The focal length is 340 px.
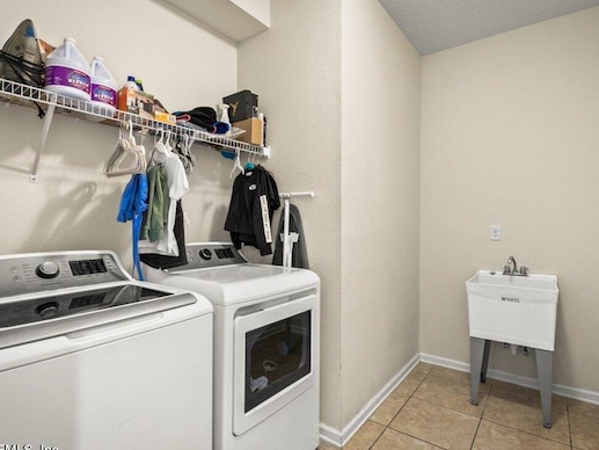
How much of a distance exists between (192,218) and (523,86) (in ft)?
8.32

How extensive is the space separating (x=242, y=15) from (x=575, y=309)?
2906 millimetres

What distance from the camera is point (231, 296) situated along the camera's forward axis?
4.34 ft

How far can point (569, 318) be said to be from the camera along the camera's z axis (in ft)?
7.75

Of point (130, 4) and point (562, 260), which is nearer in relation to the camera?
point (130, 4)

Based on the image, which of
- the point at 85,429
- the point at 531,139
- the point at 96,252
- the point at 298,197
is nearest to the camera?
the point at 85,429

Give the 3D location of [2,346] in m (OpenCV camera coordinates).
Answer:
(-0.68, 0.28, 0.80)

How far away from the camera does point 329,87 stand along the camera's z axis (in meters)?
1.94

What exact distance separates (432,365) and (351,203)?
1.77 meters

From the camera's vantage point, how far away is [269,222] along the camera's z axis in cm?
200

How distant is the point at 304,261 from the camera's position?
2.00m

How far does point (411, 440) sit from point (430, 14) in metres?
2.71

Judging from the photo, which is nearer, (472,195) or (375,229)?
(375,229)

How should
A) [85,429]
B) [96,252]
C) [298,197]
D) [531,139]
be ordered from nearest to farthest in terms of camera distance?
[85,429], [96,252], [298,197], [531,139]

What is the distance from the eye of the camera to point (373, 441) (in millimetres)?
1895

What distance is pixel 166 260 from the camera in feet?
5.46

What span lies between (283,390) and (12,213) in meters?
1.39

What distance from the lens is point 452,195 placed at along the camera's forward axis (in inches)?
111

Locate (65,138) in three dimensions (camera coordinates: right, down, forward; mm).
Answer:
(-1069, -394, 1573)

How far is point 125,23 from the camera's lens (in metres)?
1.79

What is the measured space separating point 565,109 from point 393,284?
1704mm

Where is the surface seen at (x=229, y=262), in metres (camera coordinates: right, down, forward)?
(-0.42, 0.23, 2.07)

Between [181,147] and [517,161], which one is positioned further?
[517,161]
